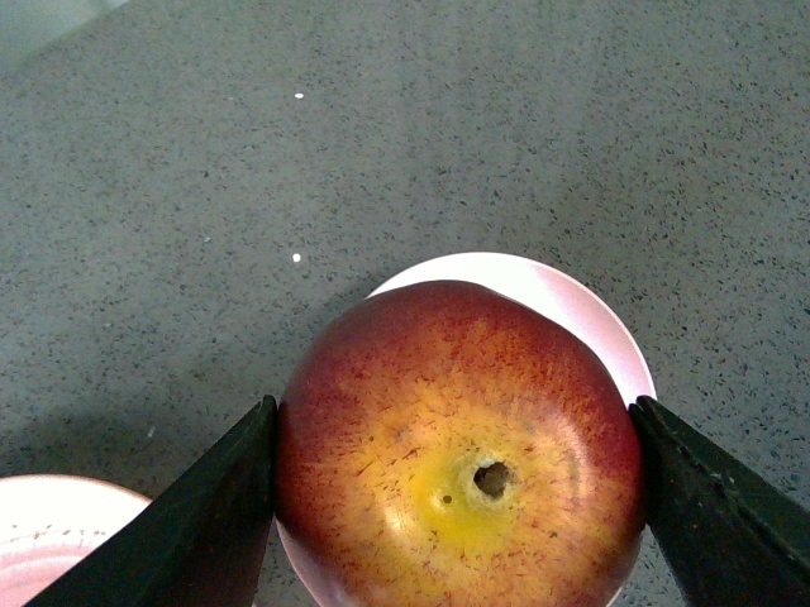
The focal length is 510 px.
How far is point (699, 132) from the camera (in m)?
0.273
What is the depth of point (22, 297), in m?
0.261
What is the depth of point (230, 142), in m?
0.292
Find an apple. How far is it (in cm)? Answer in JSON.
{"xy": [460, 458], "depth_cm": 7.8}
